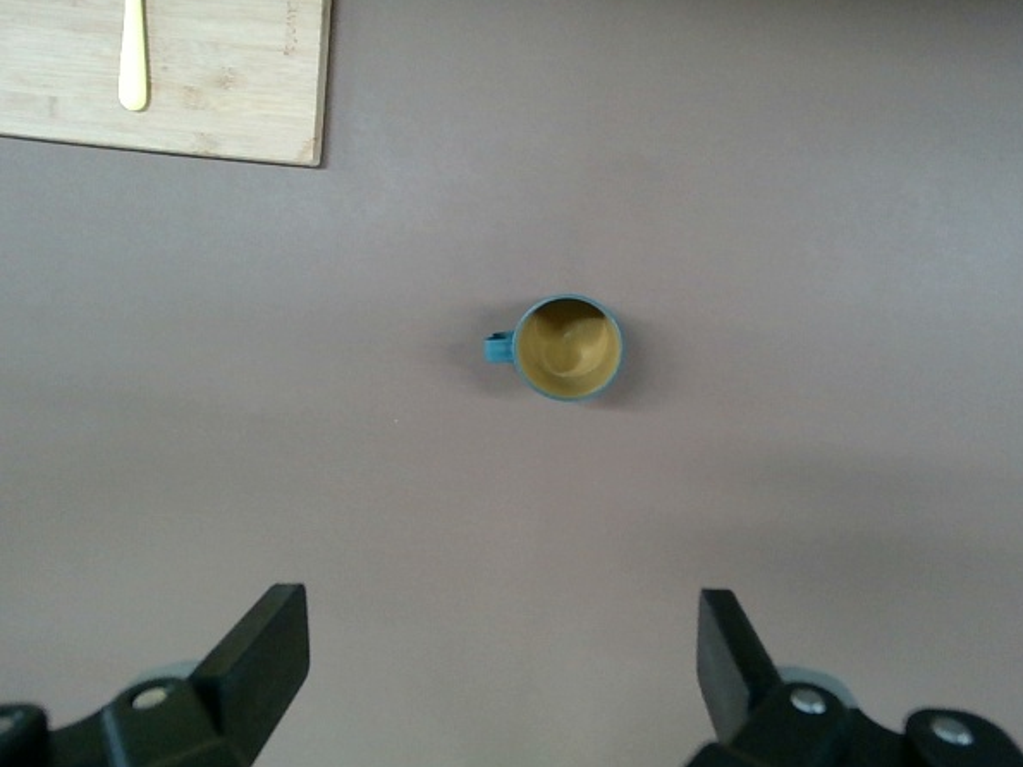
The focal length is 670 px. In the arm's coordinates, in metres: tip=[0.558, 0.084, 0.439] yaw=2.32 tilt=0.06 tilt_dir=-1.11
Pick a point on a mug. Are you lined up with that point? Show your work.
Mug: pixel (563, 348)
Going straight down, the gripper lands at: (565, 378)
Error right in the image ≈ -0.001 m
Error up in the image ≈ 0.027 m
Image right, in the arm's axes = (cos(yaw), sin(yaw)) = (cos(2.32), sin(2.32)) = (-0.681, 0.732)
Image up, in the arm's axes = (-sin(yaw), cos(yaw)) = (-0.732, -0.681)
Move = error right × image right + error up × image up = -0.001 × (-0.681, 0.732) + 0.027 × (-0.732, -0.681) = (-0.019, -0.019) m
Target = tip + move = (0.558, 0.084) + (-0.019, -0.019) = (0.539, 0.065) m
Distance to move = √((-0.019)² + (-0.019)²) = 0.027 m
Lined up (within 0.02 m)? 0.027 ≥ 0.02, so no
